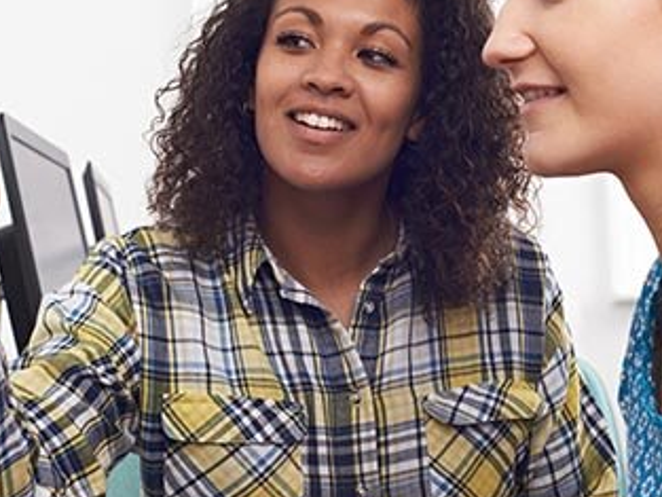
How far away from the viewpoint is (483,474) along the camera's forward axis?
148 centimetres

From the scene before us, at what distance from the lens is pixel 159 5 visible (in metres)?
3.43

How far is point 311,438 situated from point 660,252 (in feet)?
1.43

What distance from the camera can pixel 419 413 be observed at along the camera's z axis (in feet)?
4.85

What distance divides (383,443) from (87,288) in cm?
30

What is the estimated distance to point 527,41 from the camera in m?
1.09

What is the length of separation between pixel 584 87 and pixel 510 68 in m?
0.06

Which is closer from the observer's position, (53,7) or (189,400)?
(189,400)

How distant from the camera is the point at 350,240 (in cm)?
154

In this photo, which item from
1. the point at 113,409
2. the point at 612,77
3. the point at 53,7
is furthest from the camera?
the point at 53,7

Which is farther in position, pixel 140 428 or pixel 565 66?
pixel 140 428

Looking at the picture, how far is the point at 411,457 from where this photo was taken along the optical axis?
1.47 meters

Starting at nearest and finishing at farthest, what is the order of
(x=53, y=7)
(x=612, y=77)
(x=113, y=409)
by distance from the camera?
(x=612, y=77), (x=113, y=409), (x=53, y=7)

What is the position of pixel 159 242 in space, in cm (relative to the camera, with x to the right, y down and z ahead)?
(-15, -1, 148)

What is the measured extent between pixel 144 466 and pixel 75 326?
17cm

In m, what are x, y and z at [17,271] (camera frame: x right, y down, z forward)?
(-0.31, 0.02, 1.66)

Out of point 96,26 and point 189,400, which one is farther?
point 96,26

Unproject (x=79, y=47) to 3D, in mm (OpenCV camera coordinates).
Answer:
(-517, -414, 3408)

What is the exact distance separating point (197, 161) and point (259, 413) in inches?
10.1

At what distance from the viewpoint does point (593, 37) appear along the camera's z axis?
3.49 feet

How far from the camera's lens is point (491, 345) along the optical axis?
150 centimetres

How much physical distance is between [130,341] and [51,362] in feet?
0.36

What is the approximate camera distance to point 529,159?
1121 millimetres
